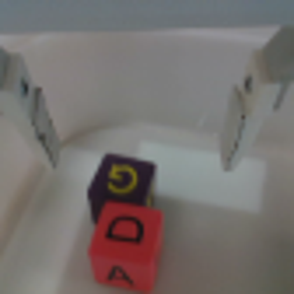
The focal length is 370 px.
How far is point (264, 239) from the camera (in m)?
0.24
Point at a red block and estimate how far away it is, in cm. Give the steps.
Position in the image: (127, 246)
Edges: (94, 240), (159, 251)
Apparent span = √((159 − 94)² + (251 − 240)²) = 66 px
Real span ≈ 3.5 cm
Depth = focal length × real span ÷ apparent span = 370 × 3.5 ÷ 66 = 19.6 cm
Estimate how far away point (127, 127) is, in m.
0.30
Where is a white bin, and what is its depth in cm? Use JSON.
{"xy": [54, 229], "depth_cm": 24.2}
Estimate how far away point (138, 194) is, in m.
0.22
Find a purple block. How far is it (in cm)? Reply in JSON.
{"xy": [120, 180], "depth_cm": 22.3}
